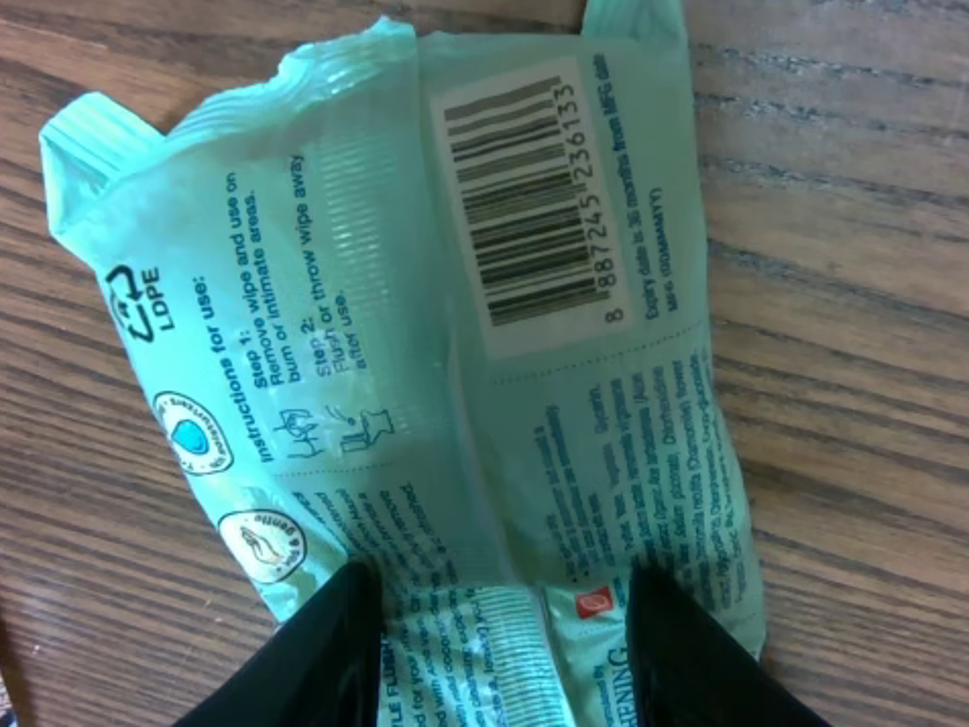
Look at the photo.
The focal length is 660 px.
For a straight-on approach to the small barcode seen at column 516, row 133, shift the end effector 1 millimetre left and 63 millimetres up.
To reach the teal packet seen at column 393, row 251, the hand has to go left.
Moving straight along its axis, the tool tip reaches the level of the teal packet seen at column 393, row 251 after 7 millimetres.
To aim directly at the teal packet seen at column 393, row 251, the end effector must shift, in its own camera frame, up.
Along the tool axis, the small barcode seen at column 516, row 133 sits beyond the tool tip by 11 millimetres.
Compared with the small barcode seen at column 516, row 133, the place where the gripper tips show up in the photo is lower.
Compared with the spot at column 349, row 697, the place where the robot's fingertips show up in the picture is higher.
